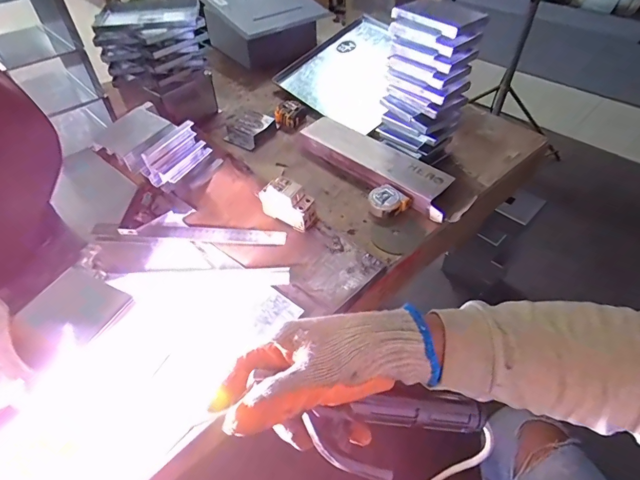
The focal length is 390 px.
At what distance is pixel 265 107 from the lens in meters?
0.93

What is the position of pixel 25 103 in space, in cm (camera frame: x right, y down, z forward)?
(-36.6, -16.9, 47.9)

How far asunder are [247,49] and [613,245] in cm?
125.8

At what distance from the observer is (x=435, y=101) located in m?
0.65

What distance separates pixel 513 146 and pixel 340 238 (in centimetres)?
47.9

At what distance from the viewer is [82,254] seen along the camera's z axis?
55.4cm

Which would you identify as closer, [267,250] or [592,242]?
[267,250]

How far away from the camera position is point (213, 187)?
0.69 metres

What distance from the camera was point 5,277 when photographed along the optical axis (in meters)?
0.50

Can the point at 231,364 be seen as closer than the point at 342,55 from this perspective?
Yes

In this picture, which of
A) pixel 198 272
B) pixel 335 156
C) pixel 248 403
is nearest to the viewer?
pixel 248 403

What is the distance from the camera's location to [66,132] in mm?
861

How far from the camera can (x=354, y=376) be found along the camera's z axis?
0.901 ft

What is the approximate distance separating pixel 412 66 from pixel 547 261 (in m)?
0.92

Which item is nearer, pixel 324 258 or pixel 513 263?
pixel 324 258

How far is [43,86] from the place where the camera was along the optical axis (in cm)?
84.0

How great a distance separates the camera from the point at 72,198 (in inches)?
31.69

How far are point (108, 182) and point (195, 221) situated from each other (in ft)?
1.08

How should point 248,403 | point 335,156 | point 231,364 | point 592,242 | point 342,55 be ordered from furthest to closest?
point 592,242 → point 342,55 → point 335,156 → point 231,364 → point 248,403

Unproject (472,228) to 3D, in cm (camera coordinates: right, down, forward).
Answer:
(45.3, -3.4, 114.4)

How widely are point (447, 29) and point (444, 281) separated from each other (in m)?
0.89

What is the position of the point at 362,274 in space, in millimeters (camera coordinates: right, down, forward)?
(61, 49, 552)

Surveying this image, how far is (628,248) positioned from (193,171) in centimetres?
134.5
